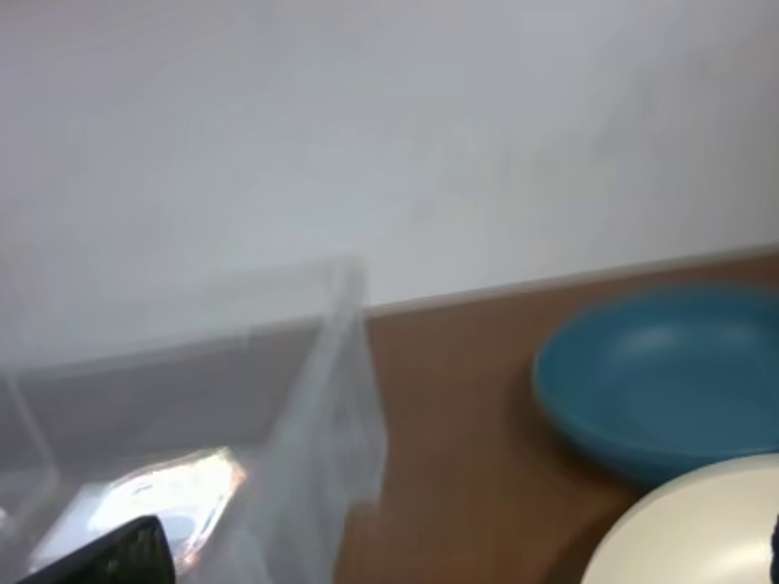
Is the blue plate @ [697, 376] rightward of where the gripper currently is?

Yes

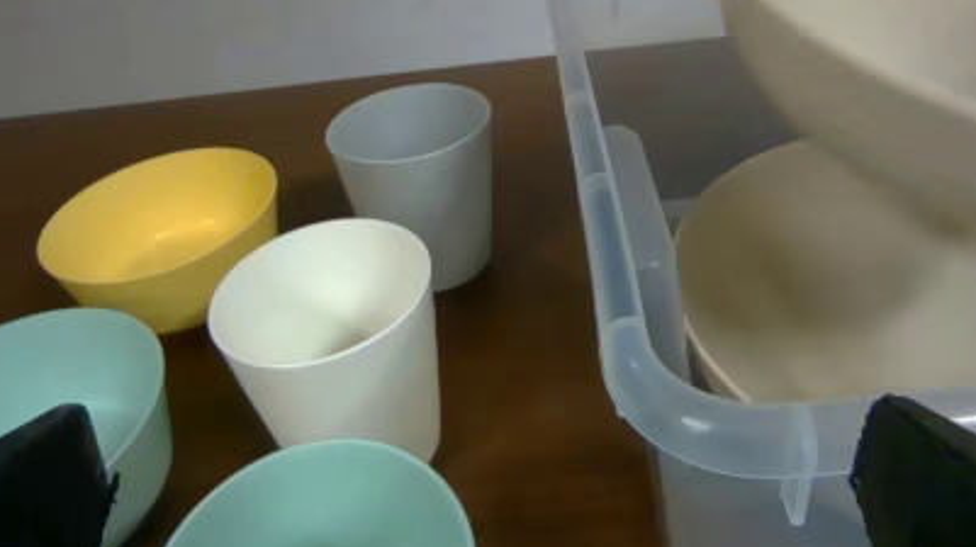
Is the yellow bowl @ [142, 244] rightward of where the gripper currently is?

No

